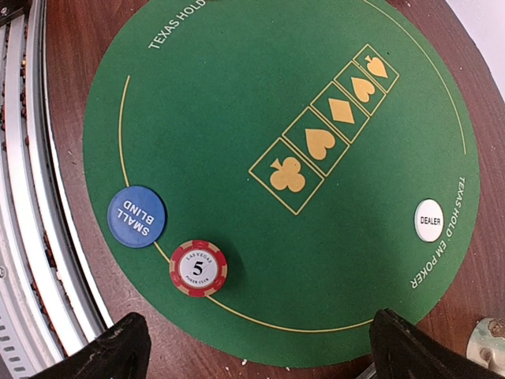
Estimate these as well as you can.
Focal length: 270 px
Would you say the blue small blind disc at 137,215 is left or right of the gripper?
Answer: left
Does the white dealer disc at 428,219 appear on the left or right relative to the tool tip?
Answer: right
how far do I still have to push forward to be even with the blue small blind disc at 137,215
Answer in cm. Digits only.
Answer: 10.8
